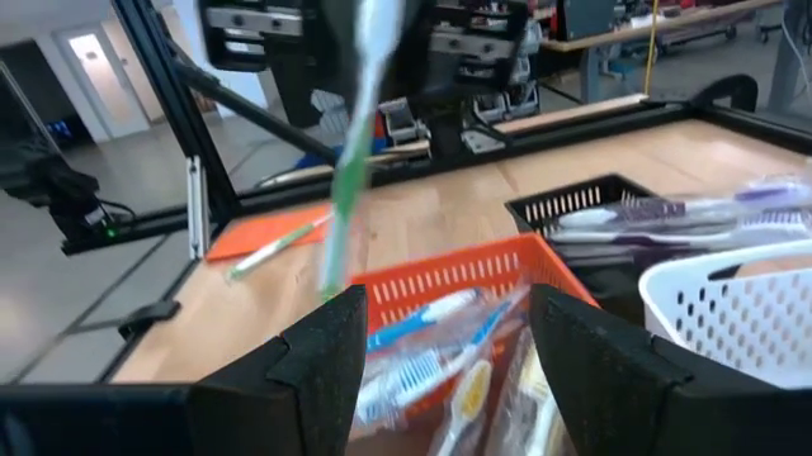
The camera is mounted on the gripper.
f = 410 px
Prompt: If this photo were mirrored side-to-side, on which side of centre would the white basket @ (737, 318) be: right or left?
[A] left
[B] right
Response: [A] left

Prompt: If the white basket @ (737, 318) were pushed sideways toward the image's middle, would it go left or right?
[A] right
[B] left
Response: [B] left

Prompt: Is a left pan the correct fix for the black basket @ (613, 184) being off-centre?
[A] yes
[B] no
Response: [B] no

